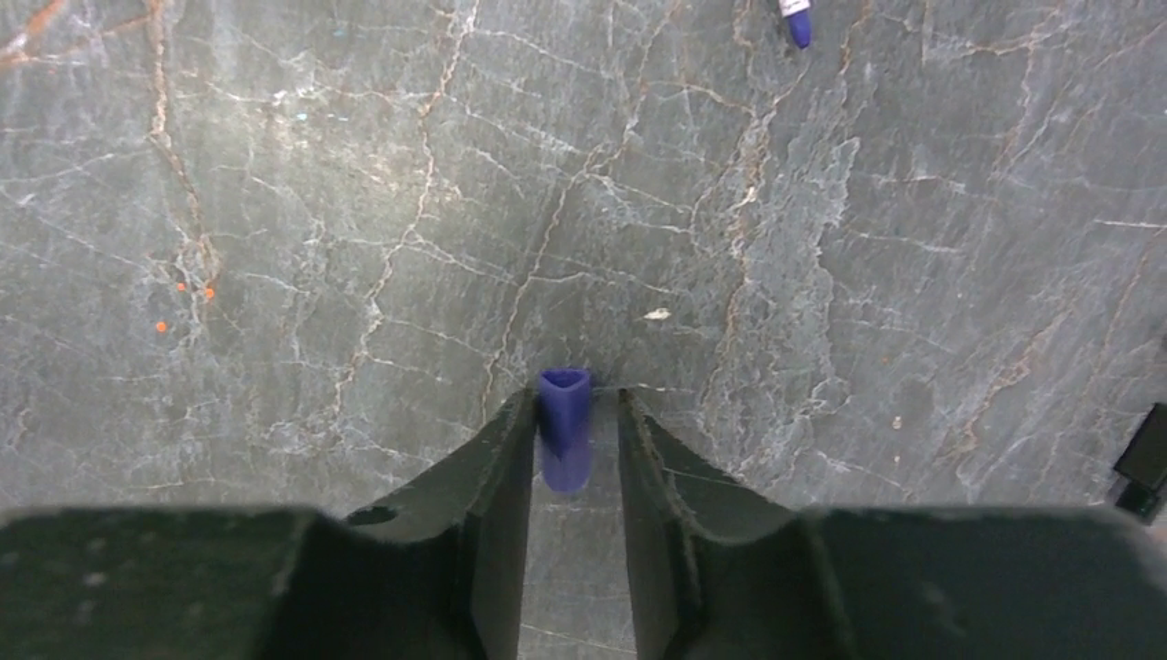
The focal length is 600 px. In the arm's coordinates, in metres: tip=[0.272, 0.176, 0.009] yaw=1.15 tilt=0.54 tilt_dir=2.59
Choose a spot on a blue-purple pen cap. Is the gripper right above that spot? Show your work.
Blue-purple pen cap: pixel (564, 426)
Spot straight below the gripper: (574, 398)
Error right in the image ≈ -0.002 m
Error up in the image ≈ -0.004 m
Image right, in the arm's axes = (cos(yaw), sin(yaw)) = (cos(1.15), sin(1.15)) = (0.408, 0.913)
Image up, in the arm's axes = (-sin(yaw), cos(yaw)) = (-0.913, 0.408)
Move = error right × image right + error up × image up = -0.002 × (0.408, 0.913) + (-0.004) × (-0.913, 0.408) = (0.003, -0.003) m
New position = tip + move = (0.272, 0.176) + (0.003, -0.003) = (0.275, 0.173) m
Length of the move = √(0.003² + (-0.003)²) = 0.004 m
Lined up (within 0.02 m)? 0.004 < 0.02, so yes
